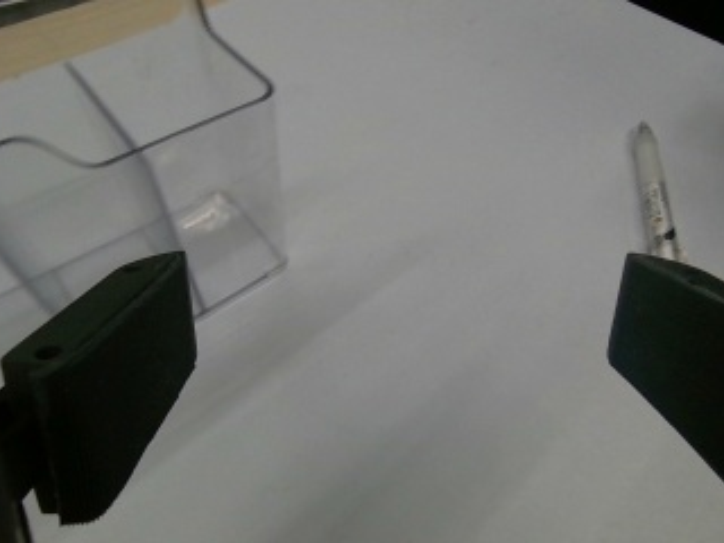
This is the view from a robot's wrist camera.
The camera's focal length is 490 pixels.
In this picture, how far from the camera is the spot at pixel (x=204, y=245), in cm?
16.9
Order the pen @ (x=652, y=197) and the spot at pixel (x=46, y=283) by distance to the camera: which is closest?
spot at pixel (x=46, y=283)
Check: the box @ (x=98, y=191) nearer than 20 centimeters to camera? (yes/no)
Yes.
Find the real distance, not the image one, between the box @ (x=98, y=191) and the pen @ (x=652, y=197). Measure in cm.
25.1
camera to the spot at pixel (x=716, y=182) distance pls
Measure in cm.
26.5
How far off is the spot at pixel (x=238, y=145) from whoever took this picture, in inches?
5.8
